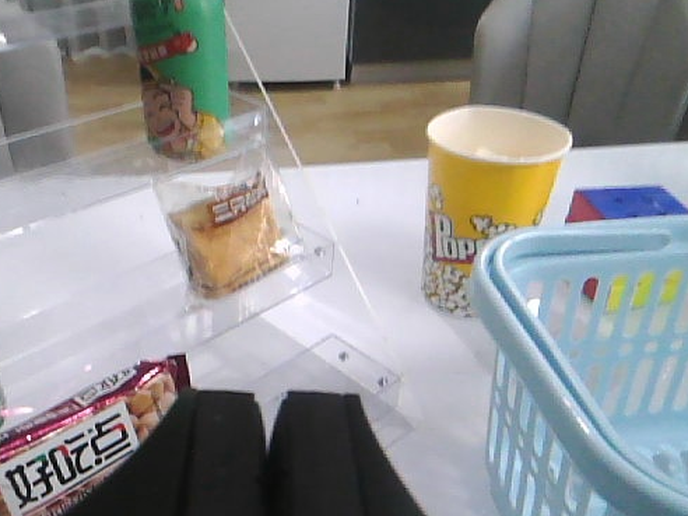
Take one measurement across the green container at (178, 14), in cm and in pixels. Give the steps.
Physical span ≈ 6.1 cm
Edge pixels: (140, 72), (226, 66)
Apparent span = √((226 − 140)² + (72 − 66)²) = 86 px
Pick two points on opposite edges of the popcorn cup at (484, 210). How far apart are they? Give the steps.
Physical span ≈ 9.6 cm
Edge pixels: (427, 209), (542, 212)
Apparent span = √((542 − 427)² + (212 − 209)²) = 115 px
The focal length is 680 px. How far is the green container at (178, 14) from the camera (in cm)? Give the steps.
Distance from the camera = focal length × physical span / apparent span = 680 × 6.1 / 86 = 48.2 cm
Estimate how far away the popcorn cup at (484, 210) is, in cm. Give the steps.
Distance from the camera = focal length × physical span / apparent span = 680 × 9.6 / 115 = 56.8 cm
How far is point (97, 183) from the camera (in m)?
0.46
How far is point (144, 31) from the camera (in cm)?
47.2
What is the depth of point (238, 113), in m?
0.52
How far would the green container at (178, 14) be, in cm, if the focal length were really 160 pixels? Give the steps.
Distance from the camera = focal length × physical span / apparent span = 160 × 6.1 / 86 = 11.3 cm
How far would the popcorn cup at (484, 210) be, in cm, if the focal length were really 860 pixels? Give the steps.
Distance from the camera = focal length × physical span / apparent span = 860 × 9.6 / 115 = 71.8 cm
